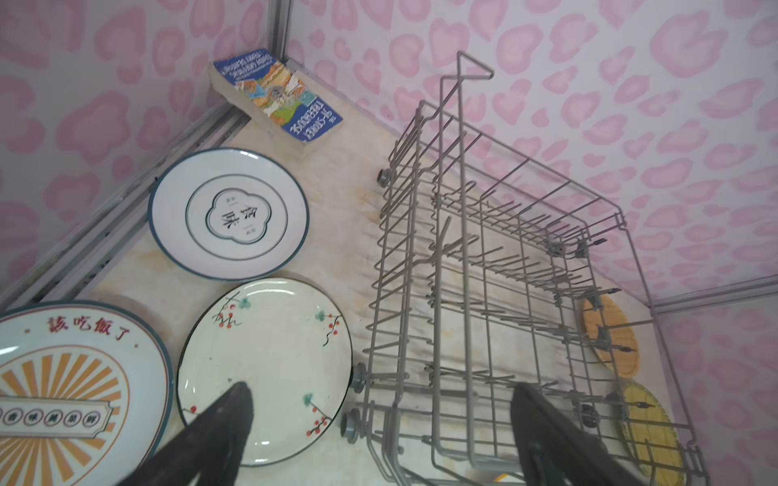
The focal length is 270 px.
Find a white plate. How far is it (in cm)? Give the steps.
Position in the image: (268, 339)
Edges: (200, 319), (334, 416)
Size in pixels = sqrt((334 - 200)**2 + (416 - 319)**2) = 165 px
Actual size ~ 20.2 cm
Depth = focal length * actual size / size in pixels = 270 * 20.2 / 165 = 33.1 cm
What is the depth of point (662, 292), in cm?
76.9
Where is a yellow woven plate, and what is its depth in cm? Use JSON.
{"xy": [622, 336], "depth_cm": 65.3}
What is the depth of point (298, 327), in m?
0.379
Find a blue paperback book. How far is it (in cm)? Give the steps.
Position in the image: (263, 79)
Edges: (236, 56), (324, 134)
Size in pixels = sqrt((324 - 236)**2 + (134 - 56)**2) = 118 px
Actual size ~ 19.9 cm
Depth = focal length * actual size / size in pixels = 270 * 19.9 / 118 = 45.5 cm
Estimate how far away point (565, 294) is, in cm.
60.7
